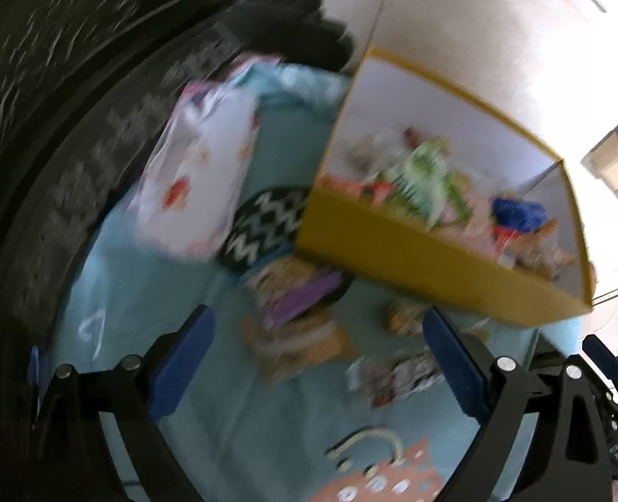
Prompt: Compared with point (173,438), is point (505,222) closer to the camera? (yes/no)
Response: No

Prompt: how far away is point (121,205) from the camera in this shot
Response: Approximately 212 millimetres

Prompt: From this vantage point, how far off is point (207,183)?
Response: Approximately 219 millimetres

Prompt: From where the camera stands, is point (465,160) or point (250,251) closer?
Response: Point (250,251)

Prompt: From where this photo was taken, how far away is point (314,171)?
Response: Approximately 301 millimetres

